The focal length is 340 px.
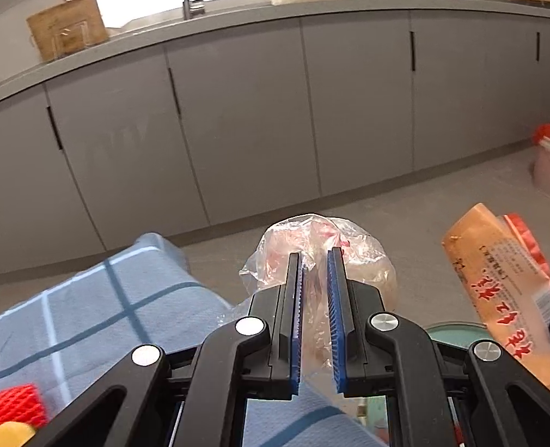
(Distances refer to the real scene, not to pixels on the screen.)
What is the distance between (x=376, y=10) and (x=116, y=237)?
4.000 feet

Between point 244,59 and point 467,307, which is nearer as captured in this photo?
point 467,307

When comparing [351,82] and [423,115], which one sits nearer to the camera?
[351,82]

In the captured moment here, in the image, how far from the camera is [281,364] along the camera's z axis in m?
0.07

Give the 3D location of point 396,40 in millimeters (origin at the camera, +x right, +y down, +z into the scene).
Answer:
(414, -624, 981)

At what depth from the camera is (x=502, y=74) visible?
112.8 centimetres

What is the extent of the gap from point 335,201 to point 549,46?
1393mm

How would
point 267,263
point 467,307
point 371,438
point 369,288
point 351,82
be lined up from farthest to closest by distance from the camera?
point 351,82, point 467,307, point 371,438, point 267,263, point 369,288

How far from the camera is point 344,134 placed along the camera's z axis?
1138mm

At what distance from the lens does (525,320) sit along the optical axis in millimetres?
177

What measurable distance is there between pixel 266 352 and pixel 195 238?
47.86 inches

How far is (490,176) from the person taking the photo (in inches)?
50.31

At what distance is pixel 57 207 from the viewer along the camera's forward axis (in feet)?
3.42

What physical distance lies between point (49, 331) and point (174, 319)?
166 mm

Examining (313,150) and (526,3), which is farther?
(526,3)

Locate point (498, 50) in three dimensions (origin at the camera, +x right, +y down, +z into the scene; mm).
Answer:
(951, -714, 1063)

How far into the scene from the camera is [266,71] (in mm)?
965

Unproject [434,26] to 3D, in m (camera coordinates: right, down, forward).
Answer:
(0.574, -0.706, 0.972)

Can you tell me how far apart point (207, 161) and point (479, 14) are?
3.953 ft

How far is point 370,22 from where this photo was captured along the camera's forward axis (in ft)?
3.06

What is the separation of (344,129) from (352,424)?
3.430 ft

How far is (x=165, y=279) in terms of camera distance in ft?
1.24

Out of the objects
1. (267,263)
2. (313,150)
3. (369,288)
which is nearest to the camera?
(369,288)
